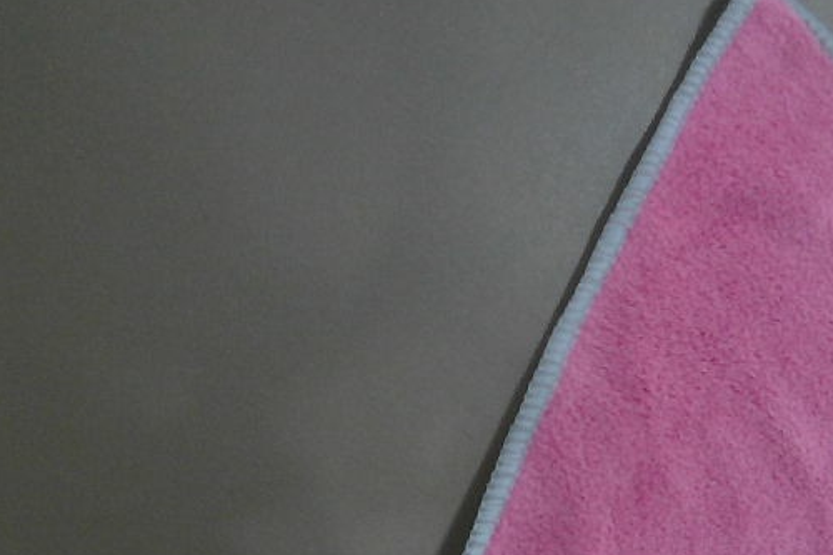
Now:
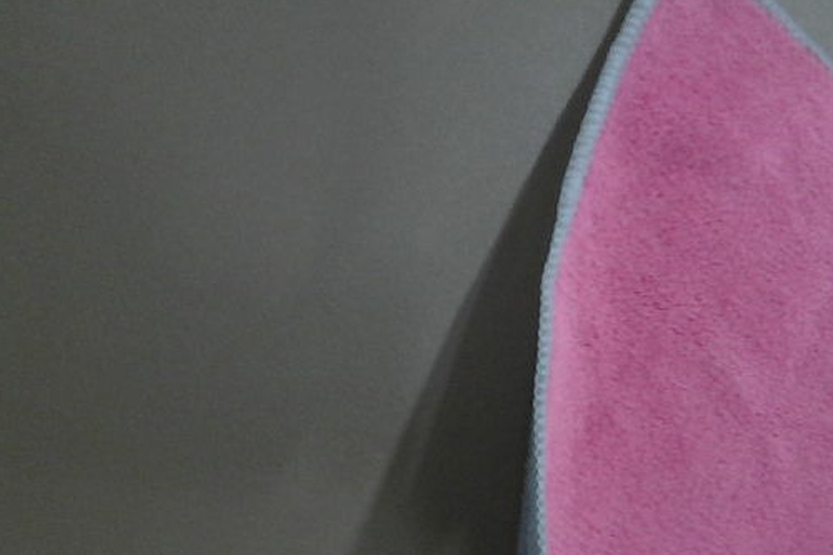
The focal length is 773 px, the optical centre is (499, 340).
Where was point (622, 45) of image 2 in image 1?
[690, 94]
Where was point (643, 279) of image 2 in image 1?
[703, 333]
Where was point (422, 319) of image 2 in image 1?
[476, 367]
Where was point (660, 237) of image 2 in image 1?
[722, 291]
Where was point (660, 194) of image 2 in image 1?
[723, 246]
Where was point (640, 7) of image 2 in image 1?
[710, 56]
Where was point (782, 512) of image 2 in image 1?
out of view
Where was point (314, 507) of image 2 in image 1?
out of view
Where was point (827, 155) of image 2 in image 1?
out of view
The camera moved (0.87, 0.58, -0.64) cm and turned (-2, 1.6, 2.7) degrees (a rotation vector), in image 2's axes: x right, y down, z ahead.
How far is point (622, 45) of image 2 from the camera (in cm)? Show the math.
In image 1: (690, 94)
Lens distortion: small
Without the rotation = (690, 94) rotated by (2, -1.6, -2.7) degrees = (657, 57)
Disparity in x = 657 - 622 = 35 px
Pixels from centre = 657 - 499 = 158 px
Depth = (focal length * move right - pixels from centre * move ahead) / disparity = (773 * 0.87 - 158 * (-0.64)) / 35 = (672.51 - (-101.12)) / 35 = 773.63 / 35 = 22.1 cm
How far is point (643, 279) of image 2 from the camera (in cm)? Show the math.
In image 1: (703, 333)
Lens distortion: small
Without the rotation = (703, 333) rotated by (2, -1.6, -2.7) degrees = (679, 297)
Disparity in x = 679 - 643 = 36 px
Pixels from centre = 679 - 499 = 180 px
Depth = (focal length * move right - pixels from centre * move ahead) / disparity = (773 * 0.87 - 180 * (-0.64)) / 36 = (672.51 - (-115.2)) / 36 = 787.71 / 36 = 21.9 cm
